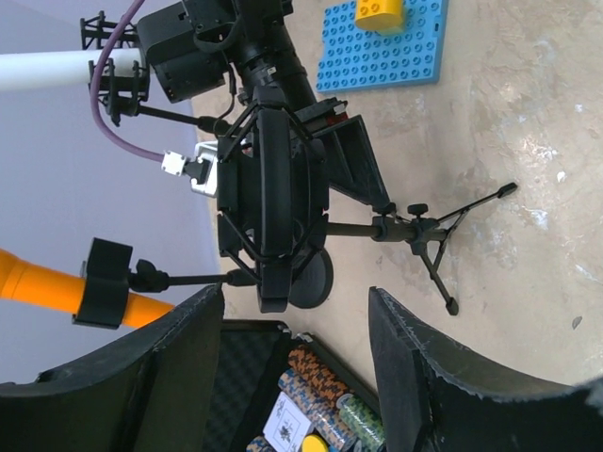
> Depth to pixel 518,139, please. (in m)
0.44 metres
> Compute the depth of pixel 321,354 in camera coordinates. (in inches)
23 inches
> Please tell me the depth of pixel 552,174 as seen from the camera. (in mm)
414 millimetres
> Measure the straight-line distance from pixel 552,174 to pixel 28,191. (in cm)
73 centimetres
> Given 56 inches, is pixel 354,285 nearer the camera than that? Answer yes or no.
yes
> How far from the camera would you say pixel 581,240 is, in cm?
39 centimetres
